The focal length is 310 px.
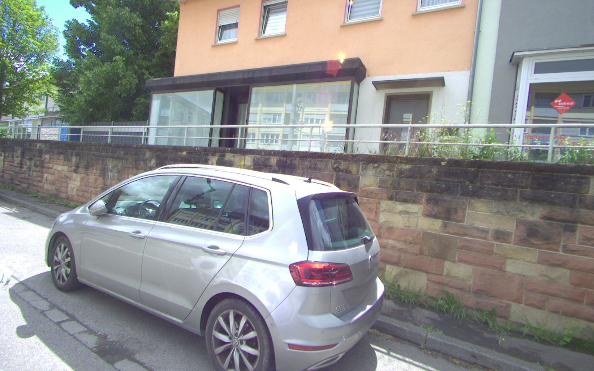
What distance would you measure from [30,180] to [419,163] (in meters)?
12.7

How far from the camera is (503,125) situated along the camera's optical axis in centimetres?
371

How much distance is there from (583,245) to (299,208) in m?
3.11

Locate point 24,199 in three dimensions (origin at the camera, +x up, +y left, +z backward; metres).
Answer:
(-0.18, 8.52, -9.49)

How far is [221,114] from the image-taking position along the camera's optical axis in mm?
10827

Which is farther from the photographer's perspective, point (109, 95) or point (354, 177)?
point (109, 95)

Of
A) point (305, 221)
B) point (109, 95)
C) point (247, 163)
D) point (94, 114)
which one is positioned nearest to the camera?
point (305, 221)

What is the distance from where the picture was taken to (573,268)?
323cm

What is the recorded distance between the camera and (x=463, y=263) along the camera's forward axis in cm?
372

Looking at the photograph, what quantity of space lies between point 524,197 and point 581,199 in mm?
485

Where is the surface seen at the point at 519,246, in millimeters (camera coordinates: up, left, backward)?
(-573, -2512, -3469)

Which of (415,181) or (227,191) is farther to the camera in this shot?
(415,181)

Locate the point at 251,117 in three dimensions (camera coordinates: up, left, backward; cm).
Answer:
(234, 148, -974)

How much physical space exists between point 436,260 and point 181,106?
1038cm

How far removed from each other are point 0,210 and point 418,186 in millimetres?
10317

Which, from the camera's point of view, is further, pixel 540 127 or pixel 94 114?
pixel 94 114

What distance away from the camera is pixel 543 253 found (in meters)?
3.37

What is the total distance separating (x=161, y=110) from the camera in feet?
38.7

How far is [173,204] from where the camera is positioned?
2817 mm

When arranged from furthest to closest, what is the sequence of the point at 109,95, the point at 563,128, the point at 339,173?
the point at 109,95
the point at 339,173
the point at 563,128

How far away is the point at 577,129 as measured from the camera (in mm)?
3342

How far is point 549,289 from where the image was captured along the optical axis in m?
3.30

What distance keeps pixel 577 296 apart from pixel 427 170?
1.98m
